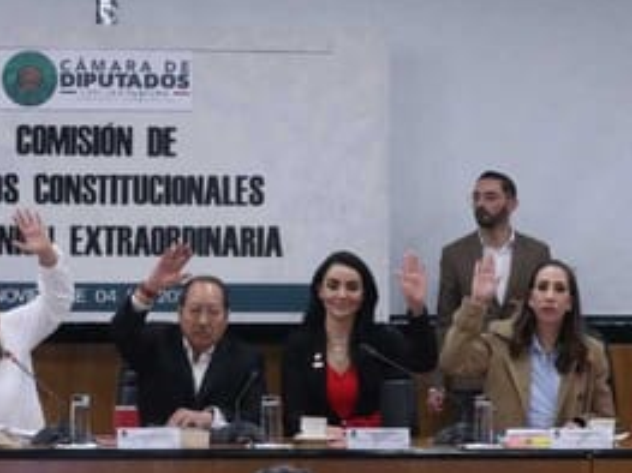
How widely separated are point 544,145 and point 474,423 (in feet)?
11.2

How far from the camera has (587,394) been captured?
21.2 feet

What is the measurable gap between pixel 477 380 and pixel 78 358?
7.09 ft

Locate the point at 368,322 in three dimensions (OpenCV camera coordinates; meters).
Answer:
(0.16, 0.26, 6.60)

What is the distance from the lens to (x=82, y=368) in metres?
8.72

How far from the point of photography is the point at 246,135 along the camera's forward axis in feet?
28.8

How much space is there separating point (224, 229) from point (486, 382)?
2415 mm

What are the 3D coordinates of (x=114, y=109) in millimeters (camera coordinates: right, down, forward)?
(-822, -520, 8722)

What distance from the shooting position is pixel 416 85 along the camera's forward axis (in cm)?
913

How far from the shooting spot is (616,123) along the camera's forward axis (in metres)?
9.30

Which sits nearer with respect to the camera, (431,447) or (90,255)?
(431,447)

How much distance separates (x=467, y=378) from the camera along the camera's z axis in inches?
277

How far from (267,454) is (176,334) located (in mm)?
1061

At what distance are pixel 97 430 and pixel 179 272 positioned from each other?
233 cm

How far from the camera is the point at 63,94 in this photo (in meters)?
8.69

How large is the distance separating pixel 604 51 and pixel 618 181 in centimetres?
56

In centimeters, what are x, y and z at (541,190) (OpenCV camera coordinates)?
(96, -20, 924)

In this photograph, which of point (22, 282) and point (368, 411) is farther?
point (22, 282)

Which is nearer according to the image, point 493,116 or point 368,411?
point 368,411

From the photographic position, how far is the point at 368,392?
6474mm

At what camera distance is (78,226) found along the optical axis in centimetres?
869
